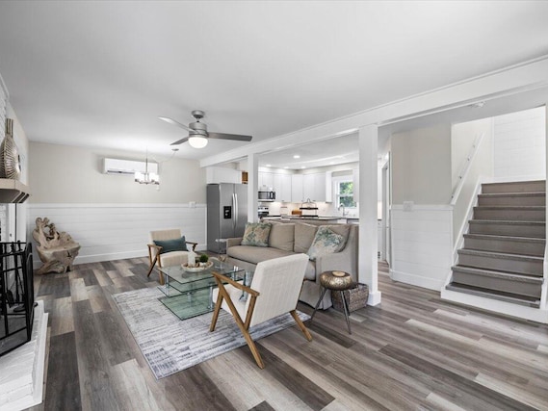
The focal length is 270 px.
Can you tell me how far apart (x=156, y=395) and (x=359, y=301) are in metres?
2.44

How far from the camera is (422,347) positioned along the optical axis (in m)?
2.54

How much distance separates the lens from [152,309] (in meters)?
3.29

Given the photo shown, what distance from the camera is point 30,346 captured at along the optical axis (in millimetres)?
2044

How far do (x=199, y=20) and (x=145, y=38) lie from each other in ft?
1.62

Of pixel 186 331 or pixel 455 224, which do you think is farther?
pixel 455 224

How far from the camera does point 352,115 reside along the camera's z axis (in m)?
3.81

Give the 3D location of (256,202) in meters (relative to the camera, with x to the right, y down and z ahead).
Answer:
(-0.37, -0.06, 5.56)

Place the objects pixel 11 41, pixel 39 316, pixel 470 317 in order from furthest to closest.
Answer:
1. pixel 470 317
2. pixel 39 316
3. pixel 11 41

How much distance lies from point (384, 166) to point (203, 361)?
5.33 m

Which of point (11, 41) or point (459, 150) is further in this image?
point (459, 150)

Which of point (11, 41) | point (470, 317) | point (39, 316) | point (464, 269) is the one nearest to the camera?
point (11, 41)

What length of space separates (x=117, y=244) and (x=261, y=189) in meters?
4.22

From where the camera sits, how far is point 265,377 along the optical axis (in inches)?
81.2

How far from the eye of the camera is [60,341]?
2512mm

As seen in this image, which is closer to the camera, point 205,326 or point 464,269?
point 205,326

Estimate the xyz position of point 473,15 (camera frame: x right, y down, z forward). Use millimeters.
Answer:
(1318, -1258, 1847)

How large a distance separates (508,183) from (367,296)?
355 centimetres

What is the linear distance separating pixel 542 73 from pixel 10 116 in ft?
19.0

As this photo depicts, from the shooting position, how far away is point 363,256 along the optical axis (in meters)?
3.65

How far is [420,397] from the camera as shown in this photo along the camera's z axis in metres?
1.90

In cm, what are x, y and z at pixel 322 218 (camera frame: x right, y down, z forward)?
(132, 37, 757)

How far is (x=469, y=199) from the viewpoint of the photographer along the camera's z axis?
473 centimetres
